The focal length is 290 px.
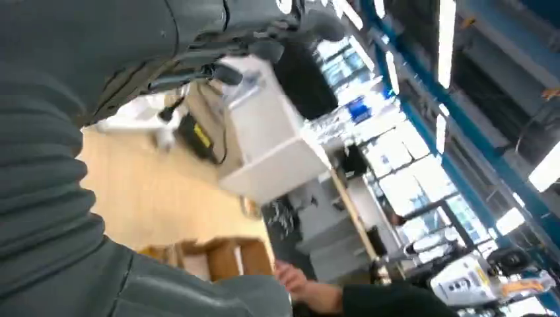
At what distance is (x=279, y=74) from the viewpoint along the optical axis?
0.738 metres

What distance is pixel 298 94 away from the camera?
74.0 cm

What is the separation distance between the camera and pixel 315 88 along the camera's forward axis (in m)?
0.727
